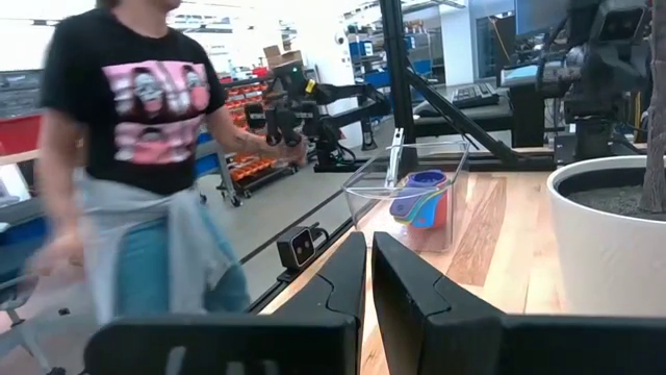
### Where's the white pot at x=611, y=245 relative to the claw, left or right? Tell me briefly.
That's right.

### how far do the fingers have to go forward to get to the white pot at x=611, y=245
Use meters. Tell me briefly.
The white pot at x=611, y=245: 0.097 m.

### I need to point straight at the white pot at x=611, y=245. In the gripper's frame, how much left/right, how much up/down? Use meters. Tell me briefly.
Move 0.169 m to the right and 0.056 m down.

